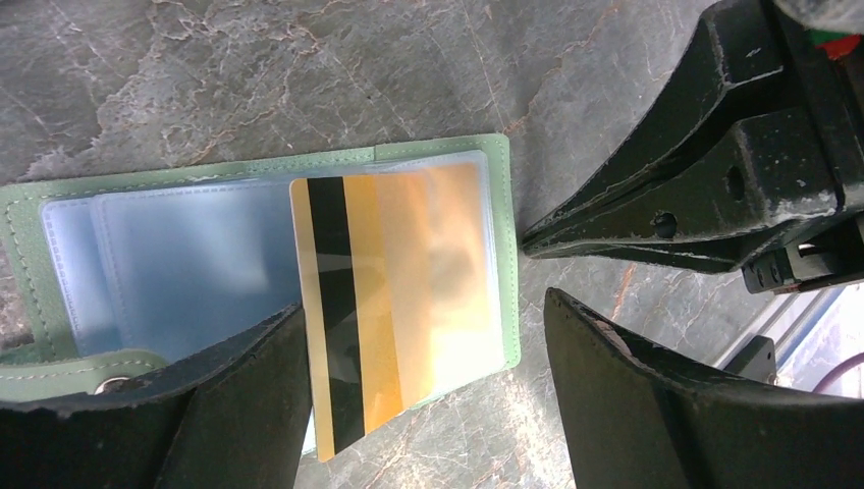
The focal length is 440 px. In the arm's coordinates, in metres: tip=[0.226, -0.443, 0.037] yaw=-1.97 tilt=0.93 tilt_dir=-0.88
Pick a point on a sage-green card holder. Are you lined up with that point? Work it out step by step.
Sage-green card holder: at (79, 219)
Spot straight below the gripper: (415, 294)
Offset right in the image ≈ -0.096 m
Offset up in the image ≈ 0.029 m
Image right, in the arm's axes = (cos(yaw), sin(yaw)) = (cos(-1.97), sin(-1.97)) = (-0.389, -0.921)
Image up, in the arm's axes = (-sin(yaw), cos(yaw)) = (0.921, -0.389)
Move = offset right × image right + offset up × image up = -0.096 × (-0.389, -0.921) + 0.029 × (0.921, -0.389) = (0.064, 0.077) m
Target = tip + move = (0.226, -0.443) + (0.064, 0.077) = (0.290, -0.366) m
Distance to move = √(0.064² + 0.077²) = 0.100 m
Lined up (within 0.02 m)? 0.100 ≥ 0.02, so no
